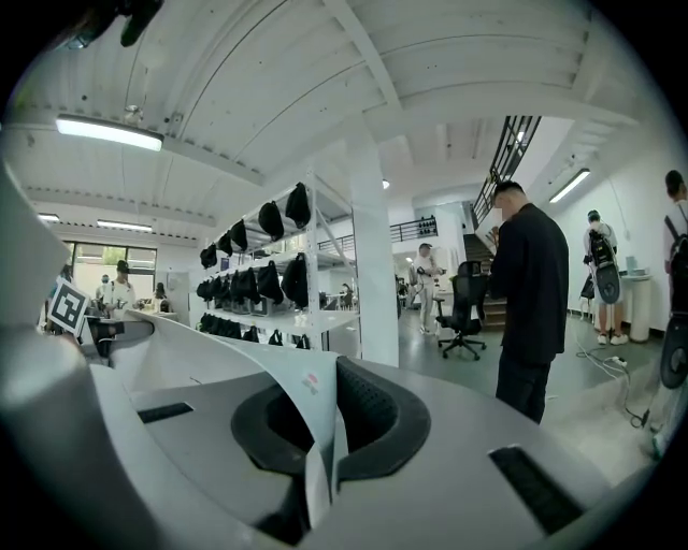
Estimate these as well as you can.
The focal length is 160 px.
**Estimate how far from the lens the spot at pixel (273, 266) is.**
91.6 cm.

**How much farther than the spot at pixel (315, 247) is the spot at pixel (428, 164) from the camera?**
417.5 cm.

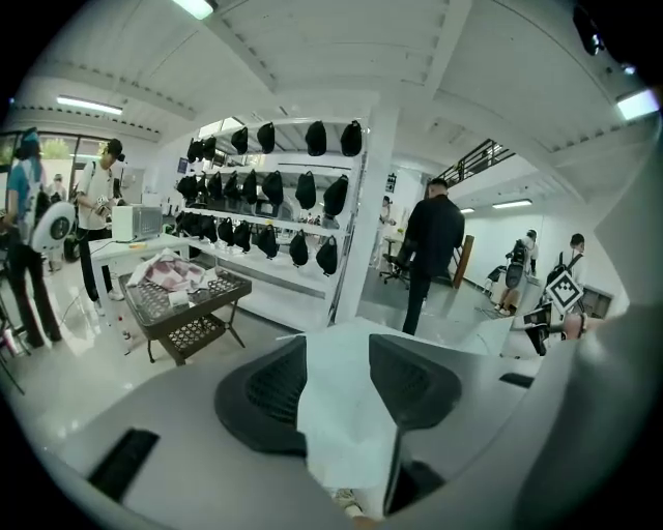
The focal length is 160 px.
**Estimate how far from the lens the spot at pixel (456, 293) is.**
267.3 cm.

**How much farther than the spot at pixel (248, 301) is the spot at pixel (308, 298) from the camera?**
32.5 cm.

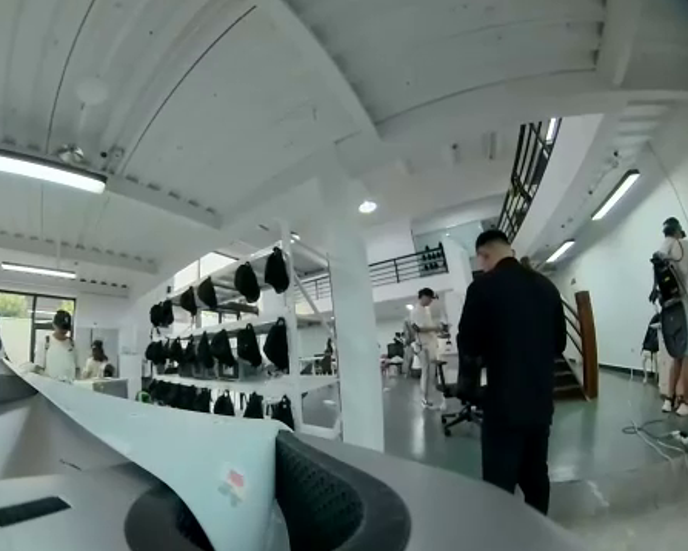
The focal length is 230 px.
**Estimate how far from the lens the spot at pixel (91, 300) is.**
285.1 cm.

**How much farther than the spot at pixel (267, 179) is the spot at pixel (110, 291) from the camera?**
107.9 cm.

